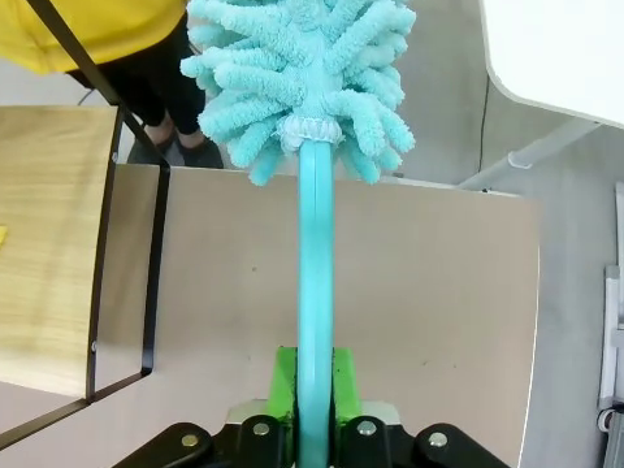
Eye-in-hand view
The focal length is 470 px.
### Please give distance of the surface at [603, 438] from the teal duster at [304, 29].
1547 mm.

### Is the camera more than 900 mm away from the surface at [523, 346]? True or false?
False.

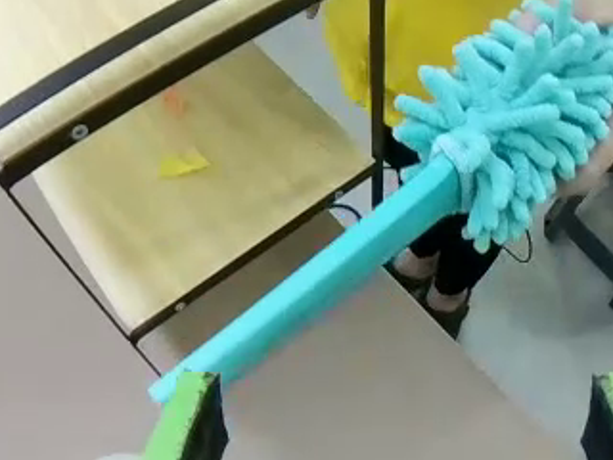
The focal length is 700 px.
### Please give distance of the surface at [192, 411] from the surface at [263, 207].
349 mm.

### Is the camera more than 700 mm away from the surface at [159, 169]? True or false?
False.

